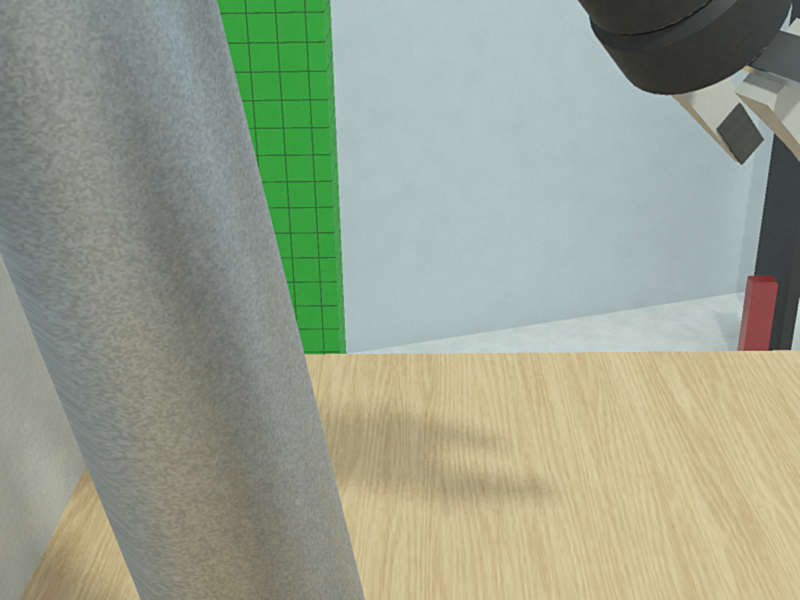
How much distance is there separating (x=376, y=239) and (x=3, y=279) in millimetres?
2092

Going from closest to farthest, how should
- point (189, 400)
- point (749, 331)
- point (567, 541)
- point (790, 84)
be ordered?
point (189, 400)
point (790, 84)
point (567, 541)
point (749, 331)

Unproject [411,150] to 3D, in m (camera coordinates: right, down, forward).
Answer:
(0.030, -0.393, 2.748)

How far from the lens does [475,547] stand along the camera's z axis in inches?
32.34

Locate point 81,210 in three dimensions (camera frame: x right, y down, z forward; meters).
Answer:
(-0.085, -0.024, 0.278)

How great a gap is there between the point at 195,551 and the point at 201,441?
0.046 metres

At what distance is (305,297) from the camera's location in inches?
75.39

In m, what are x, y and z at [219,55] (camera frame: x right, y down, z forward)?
(-0.050, -0.068, 0.292)

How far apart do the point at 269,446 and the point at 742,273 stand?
310.6 cm

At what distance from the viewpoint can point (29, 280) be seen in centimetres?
29.7

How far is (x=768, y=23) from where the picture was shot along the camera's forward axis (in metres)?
0.414

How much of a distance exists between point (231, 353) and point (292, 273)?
158.9 centimetres

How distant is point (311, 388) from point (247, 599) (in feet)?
0.245

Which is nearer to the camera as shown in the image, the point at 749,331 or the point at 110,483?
the point at 110,483

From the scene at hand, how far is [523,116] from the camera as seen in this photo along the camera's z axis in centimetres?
280.1

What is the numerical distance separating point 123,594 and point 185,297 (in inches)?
21.61

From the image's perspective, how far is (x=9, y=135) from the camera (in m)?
0.269

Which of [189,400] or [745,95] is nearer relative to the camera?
[189,400]

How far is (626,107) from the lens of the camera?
288.0 centimetres

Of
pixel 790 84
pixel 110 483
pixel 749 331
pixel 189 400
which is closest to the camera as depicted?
pixel 189 400

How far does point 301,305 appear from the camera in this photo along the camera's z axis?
75.68 inches

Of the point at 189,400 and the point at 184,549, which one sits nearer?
the point at 189,400

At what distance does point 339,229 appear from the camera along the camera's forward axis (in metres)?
1.974
